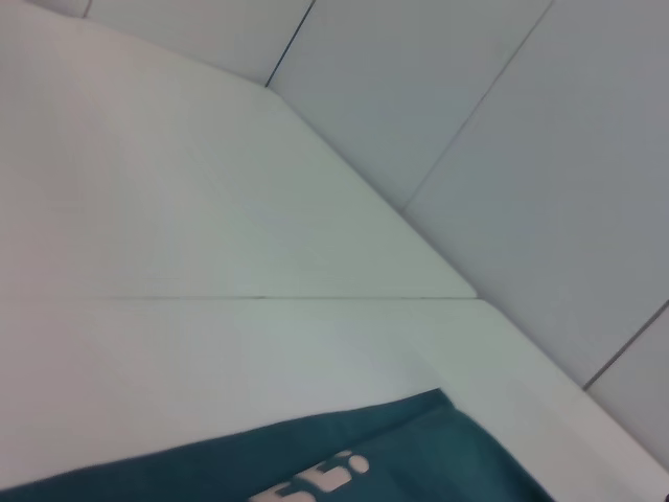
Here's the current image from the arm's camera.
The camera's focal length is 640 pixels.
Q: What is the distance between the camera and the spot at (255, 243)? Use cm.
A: 64.9 centimeters
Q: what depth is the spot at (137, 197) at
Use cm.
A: 58.8 centimeters
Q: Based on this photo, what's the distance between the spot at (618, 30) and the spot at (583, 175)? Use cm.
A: 19.4 centimeters
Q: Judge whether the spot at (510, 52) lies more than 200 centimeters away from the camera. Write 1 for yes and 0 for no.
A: 0
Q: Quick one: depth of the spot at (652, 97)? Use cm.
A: 82.1 centimeters
